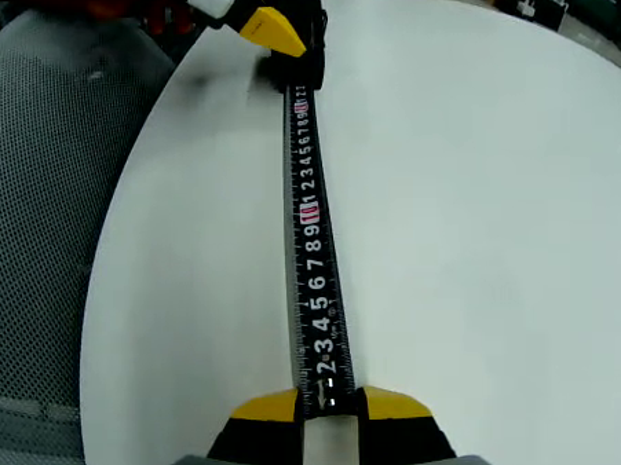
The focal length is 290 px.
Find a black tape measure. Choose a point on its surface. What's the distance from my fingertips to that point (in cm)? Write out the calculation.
Where the fingertips would meet: at (341, 386), depth ≈ 12.5 cm
Black tape measure: at (320, 340), depth ≈ 12.5 cm
Ahead = object depth - fingertip depth = 12.5 - 12.5 = 0.0 cm
Right of the fingertips ≈ -1.0 cm
Down from the fingertips ≈ -2.3 cm
Straight-line distance = √(ahead² + right² + down²) = √(0.0² + (-1.0)² + (-2.3)²) = 2.5 cm
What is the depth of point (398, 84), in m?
0.228
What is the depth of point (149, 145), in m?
0.205
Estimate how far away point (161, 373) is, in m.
0.129
